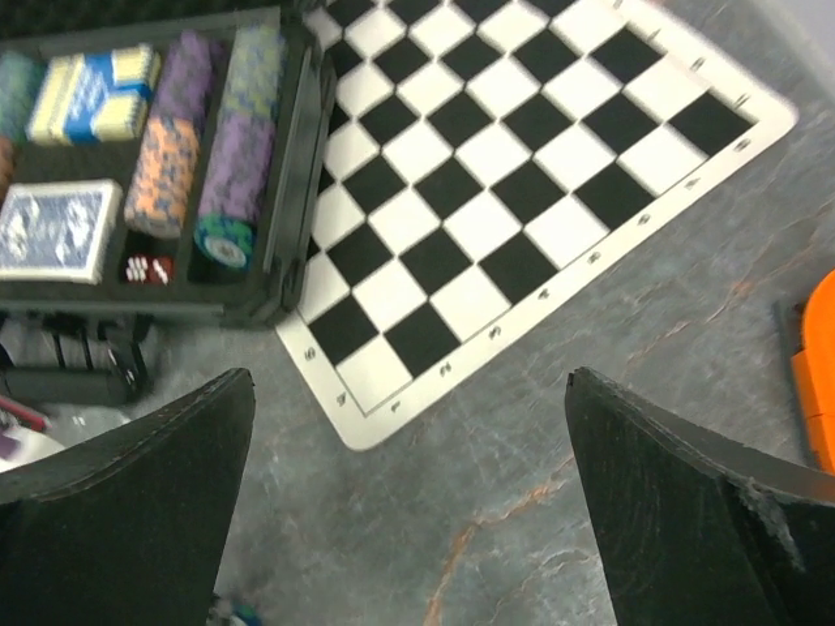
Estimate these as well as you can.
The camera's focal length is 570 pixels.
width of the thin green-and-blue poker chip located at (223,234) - 3.6 cm
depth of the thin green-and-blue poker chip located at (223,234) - 33.0 cm
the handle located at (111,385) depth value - 36.7 cm
